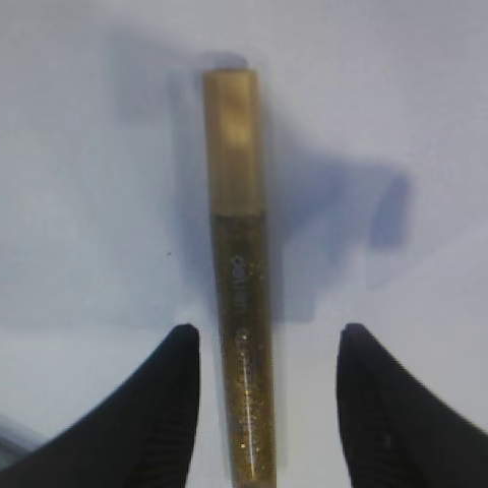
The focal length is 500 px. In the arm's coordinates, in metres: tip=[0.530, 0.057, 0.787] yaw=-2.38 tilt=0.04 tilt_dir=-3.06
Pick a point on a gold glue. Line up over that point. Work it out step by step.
Gold glue: at (240, 276)
Going straight down, the gripper lands at: (268, 335)
Gap right in the picture ≈ -0.008 m
Gap up in the picture ≈ 0.018 m
Picture right, in the arm's axes = (cos(yaw), sin(yaw)) = (cos(-2.38), sin(-2.38)) = (-0.724, -0.690)
Picture up, in the arm's axes = (-sin(yaw), cos(yaw)) = (0.690, -0.724)
Move = gap right · picture right + gap up · picture up = -0.008 · (-0.724, -0.690) + 0.018 · (0.690, -0.724) = (0.018, -0.008) m
Goal = tip + move = (0.530, 0.057) + (0.018, -0.008) = (0.548, 0.049) m
Length of the move = √(0.018² + (-0.008)²) = 0.01970 m
Lined up already (within 0.02 m)? 0.01970 < 0.02, so yes
